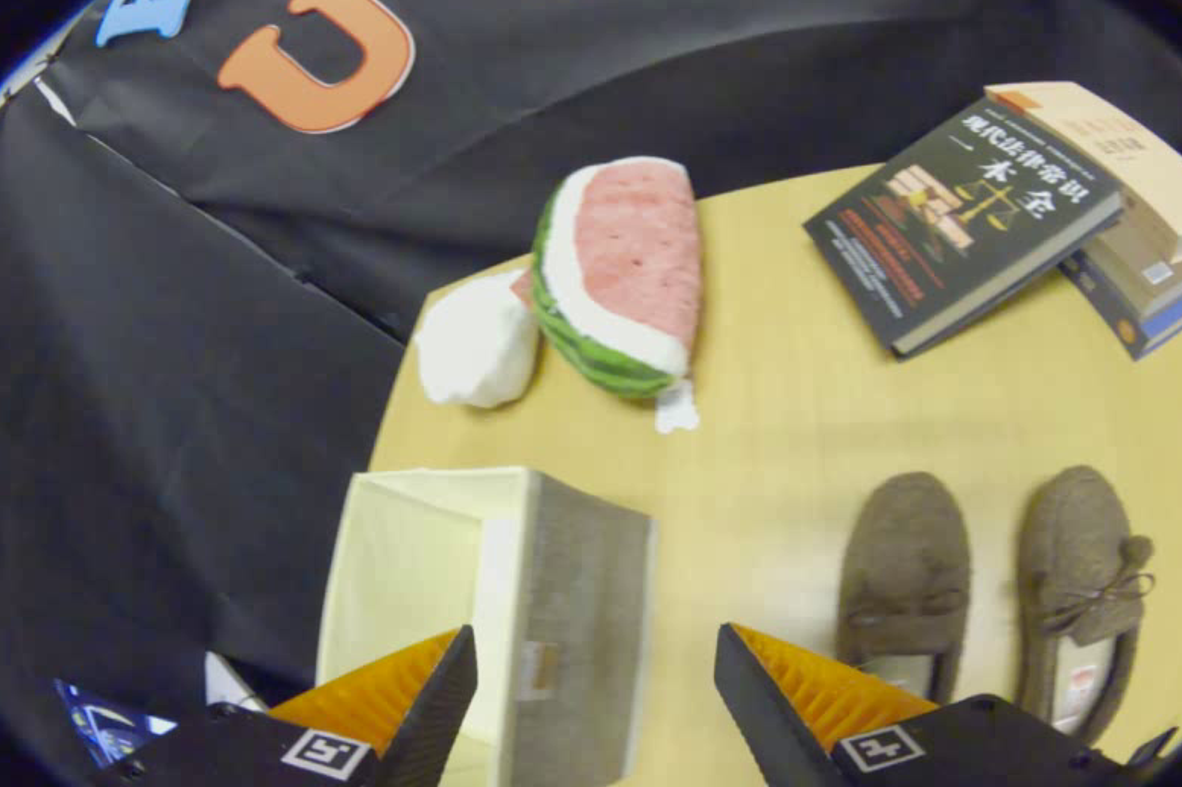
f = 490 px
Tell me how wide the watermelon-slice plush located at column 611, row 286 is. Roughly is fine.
~149 mm

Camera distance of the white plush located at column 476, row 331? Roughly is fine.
~480 mm

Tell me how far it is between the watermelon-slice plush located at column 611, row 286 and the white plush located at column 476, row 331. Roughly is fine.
~169 mm

